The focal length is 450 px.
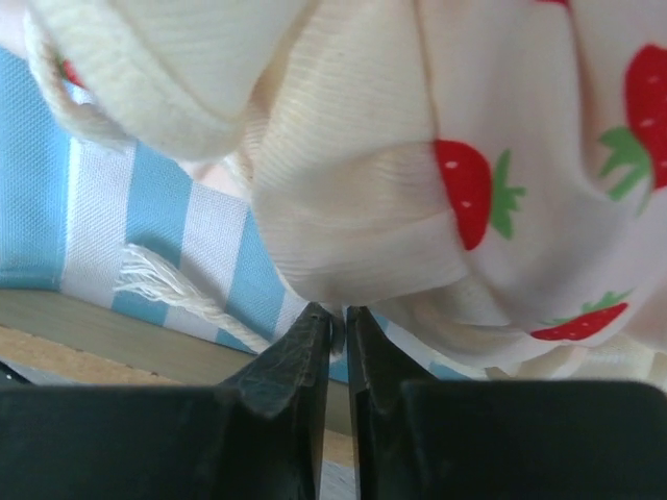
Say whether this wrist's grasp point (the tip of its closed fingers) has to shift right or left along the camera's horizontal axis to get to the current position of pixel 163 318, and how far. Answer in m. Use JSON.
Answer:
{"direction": "left", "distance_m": 0.063}

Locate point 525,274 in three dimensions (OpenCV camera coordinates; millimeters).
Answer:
(42, 5, 97)

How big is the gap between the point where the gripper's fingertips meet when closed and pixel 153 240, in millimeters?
68

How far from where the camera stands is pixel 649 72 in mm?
83

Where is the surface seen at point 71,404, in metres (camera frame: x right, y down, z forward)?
(-0.020, 0.012, 0.034)

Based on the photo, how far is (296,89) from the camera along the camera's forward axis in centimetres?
9.2

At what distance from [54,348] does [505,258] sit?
0.14 meters

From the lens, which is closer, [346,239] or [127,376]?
[346,239]

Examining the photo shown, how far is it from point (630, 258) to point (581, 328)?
0.062 ft

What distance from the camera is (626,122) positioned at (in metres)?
0.09

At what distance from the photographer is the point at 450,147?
90 millimetres

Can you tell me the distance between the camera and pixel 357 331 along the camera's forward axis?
112 mm

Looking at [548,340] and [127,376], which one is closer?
[548,340]

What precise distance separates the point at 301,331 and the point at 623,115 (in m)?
0.08

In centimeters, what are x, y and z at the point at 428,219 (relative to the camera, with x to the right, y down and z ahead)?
(2.1, -0.7, 9.8)

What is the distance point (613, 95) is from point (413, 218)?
45 mm

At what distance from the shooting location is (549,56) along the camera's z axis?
0.08 metres

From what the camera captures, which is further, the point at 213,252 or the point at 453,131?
the point at 213,252

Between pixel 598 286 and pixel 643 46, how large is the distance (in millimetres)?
48

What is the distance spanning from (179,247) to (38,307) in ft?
0.17

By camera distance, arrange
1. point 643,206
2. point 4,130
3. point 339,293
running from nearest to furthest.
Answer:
point 643,206
point 339,293
point 4,130

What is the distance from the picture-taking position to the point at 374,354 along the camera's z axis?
3.75 inches

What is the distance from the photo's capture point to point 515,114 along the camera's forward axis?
86mm

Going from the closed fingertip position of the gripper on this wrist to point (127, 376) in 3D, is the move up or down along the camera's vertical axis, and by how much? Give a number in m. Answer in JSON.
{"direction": "down", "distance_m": 0.020}

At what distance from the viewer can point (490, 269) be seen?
99 millimetres

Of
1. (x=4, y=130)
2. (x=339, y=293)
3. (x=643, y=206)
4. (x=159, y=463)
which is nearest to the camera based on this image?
(x=159, y=463)

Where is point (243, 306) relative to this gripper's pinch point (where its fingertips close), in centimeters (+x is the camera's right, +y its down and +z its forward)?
(-3.4, 0.1, 1.5)
